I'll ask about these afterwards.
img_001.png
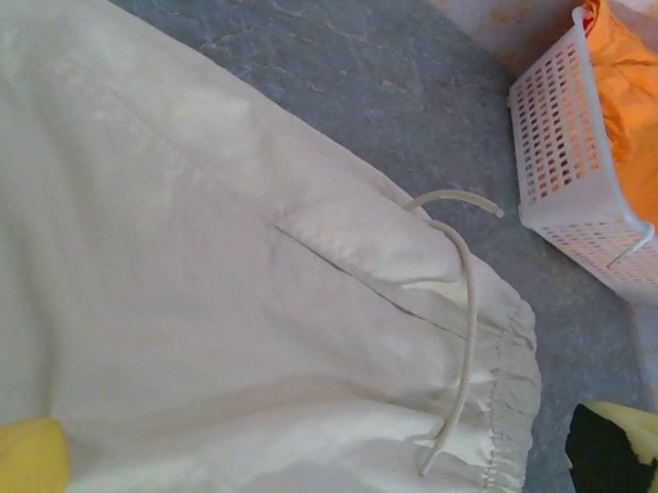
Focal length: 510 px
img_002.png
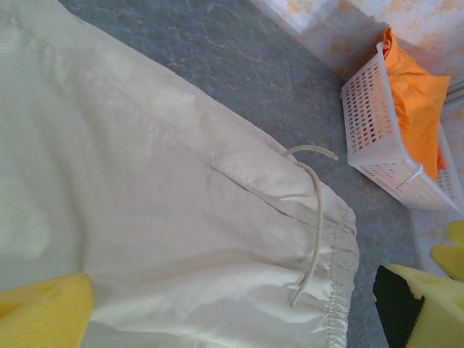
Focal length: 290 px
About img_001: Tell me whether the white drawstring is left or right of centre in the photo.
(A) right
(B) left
A
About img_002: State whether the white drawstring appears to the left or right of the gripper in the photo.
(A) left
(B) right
B
